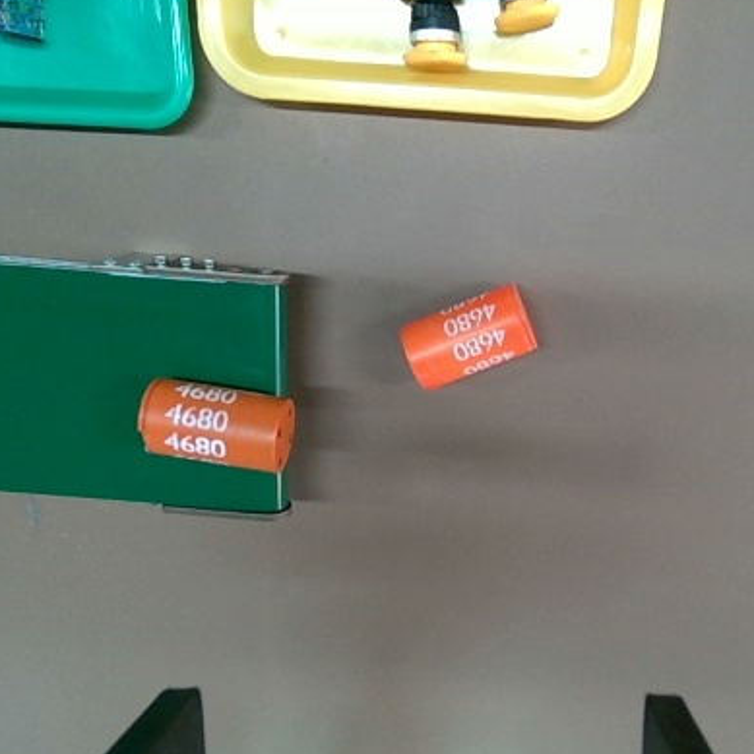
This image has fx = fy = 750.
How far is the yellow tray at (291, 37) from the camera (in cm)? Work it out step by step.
Physical span ~ 26.2 cm
Edges: (204, 46), (658, 46)
Span in pixels = 658 - 204 = 454 px
Distance from the camera = focal length * physical span / span in pixels = 750 * 26.2 / 454 = 43.3 cm
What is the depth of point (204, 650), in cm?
61.6
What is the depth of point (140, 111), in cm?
44.9
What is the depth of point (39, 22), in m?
0.45
